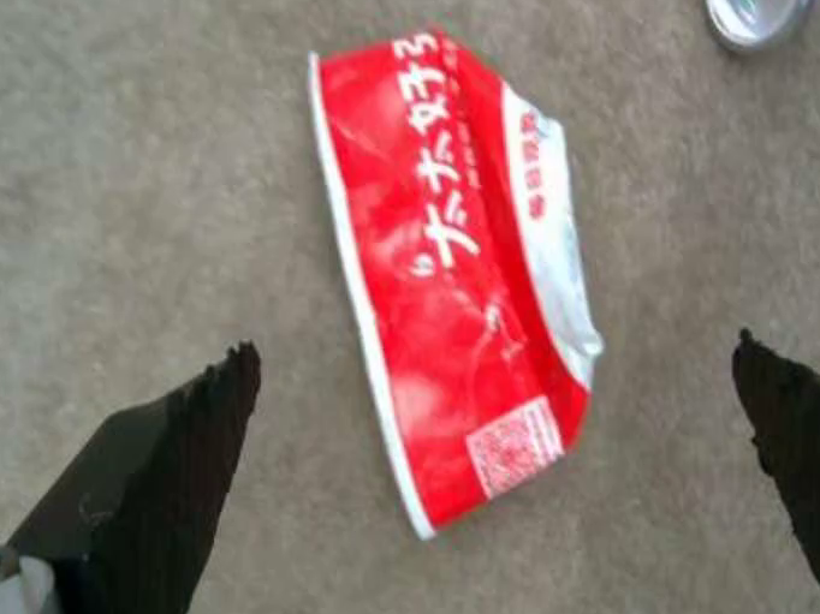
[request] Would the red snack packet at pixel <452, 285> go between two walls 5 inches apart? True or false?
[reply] true
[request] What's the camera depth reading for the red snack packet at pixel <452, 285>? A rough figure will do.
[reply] 9 inches
